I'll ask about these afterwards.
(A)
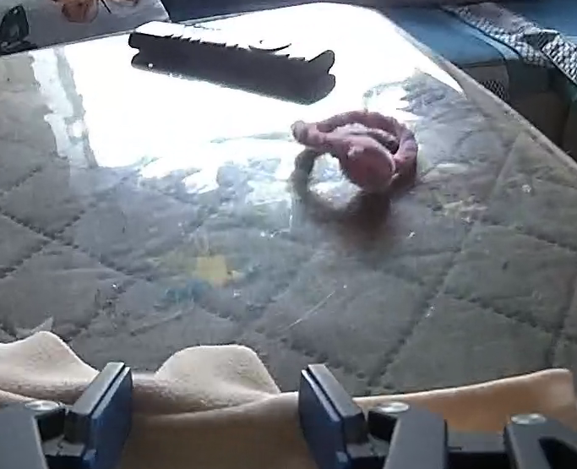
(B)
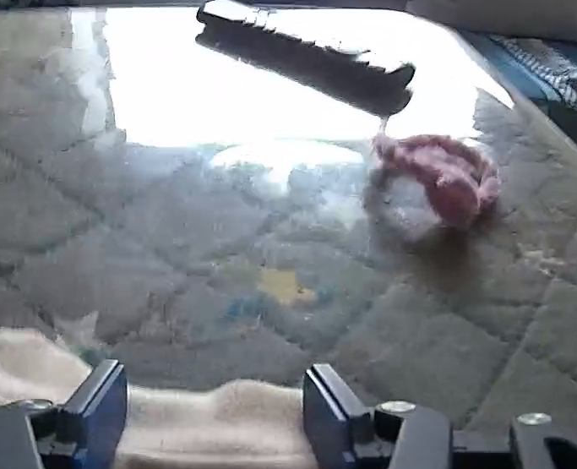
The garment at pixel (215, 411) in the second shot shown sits 14.5 centimetres from the camera.
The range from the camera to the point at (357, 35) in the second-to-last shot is 45.9 centimetres.
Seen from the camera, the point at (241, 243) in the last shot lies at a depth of 24.0 centimetres.
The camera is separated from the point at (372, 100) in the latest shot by 36.2 centimetres.
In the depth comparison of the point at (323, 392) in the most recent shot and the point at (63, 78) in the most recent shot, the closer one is the point at (323, 392) in the most recent shot.
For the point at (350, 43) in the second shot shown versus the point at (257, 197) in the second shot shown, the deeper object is the point at (350, 43) in the second shot shown.
